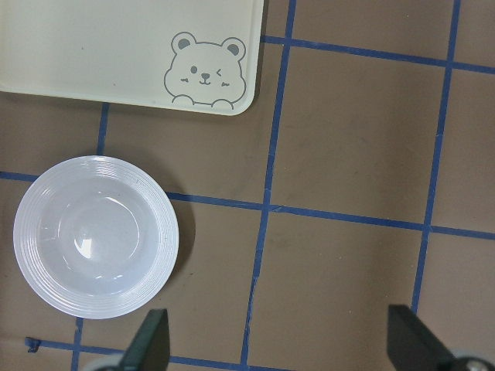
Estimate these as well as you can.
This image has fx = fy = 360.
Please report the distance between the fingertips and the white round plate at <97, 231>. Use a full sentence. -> The gap between the jaw tips and the white round plate at <97, 231> is about 41.5 cm.
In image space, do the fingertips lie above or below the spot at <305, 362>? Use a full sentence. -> The fingertips appear above the spot at <305, 362> in the camera image.
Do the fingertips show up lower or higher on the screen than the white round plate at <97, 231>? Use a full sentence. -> The fingertips are lower in the shot.
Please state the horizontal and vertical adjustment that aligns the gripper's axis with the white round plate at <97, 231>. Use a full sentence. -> In the end effector's frame, pointing the fingers straight at the white round plate at <97, 231> calls for a shift of 22.8 cm to the left and 4.6 cm down.
